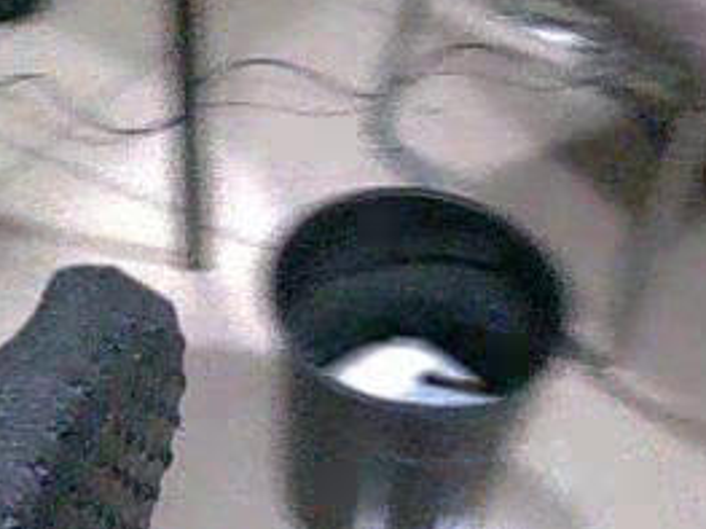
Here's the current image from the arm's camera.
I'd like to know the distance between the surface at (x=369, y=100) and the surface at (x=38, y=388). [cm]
About 134.3 centimetres

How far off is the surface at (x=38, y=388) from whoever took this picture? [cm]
About 7.7 centimetres

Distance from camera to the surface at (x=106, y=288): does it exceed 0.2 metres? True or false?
False

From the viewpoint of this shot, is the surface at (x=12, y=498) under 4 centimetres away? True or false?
False

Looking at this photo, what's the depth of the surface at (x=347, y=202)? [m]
About 0.902 metres

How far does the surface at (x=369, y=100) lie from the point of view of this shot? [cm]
About 140.1 centimetres

